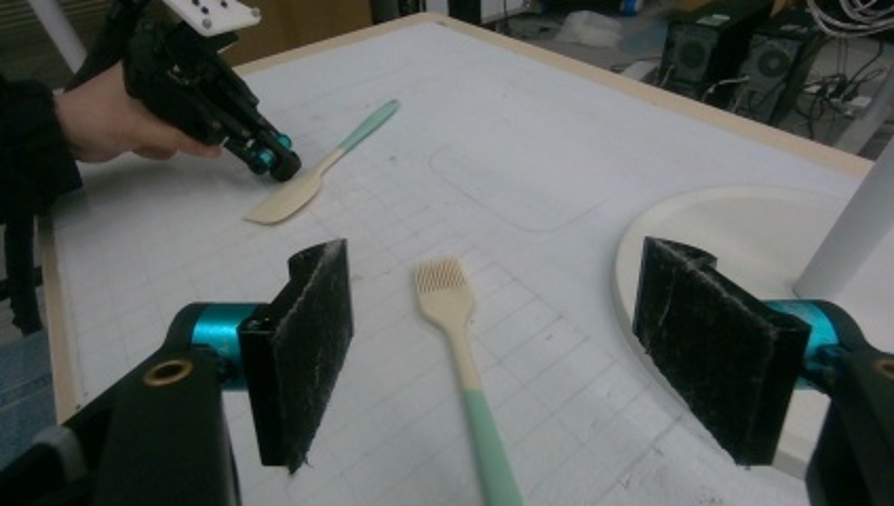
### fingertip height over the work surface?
131 millimetres.

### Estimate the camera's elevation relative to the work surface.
212 millimetres.

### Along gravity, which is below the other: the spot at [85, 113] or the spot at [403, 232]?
The spot at [403, 232].

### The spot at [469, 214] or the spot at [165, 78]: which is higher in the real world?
The spot at [165, 78].

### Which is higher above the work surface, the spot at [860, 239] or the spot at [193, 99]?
The spot at [193, 99].

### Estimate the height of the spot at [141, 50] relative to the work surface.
113 millimetres.

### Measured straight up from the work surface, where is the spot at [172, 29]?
124 millimetres.

